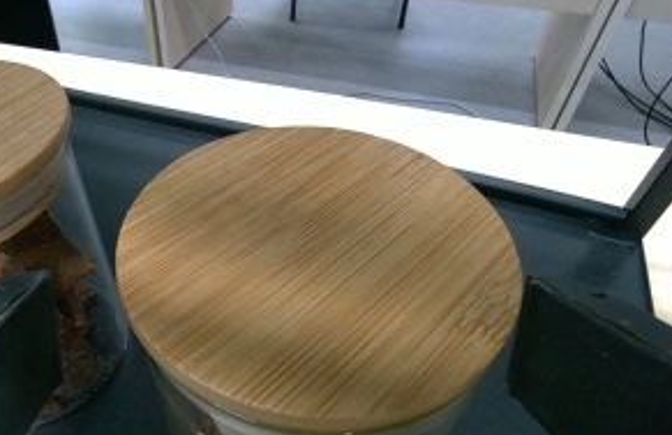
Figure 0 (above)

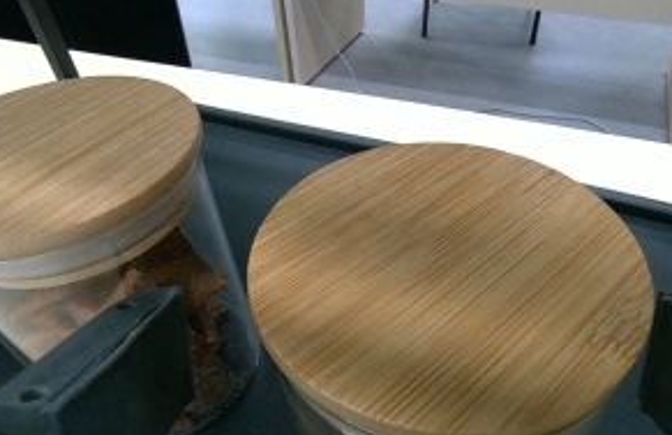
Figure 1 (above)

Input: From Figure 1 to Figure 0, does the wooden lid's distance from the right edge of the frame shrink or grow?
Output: grow
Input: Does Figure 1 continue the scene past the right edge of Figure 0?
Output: no
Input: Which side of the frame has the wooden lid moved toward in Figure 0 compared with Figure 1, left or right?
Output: left
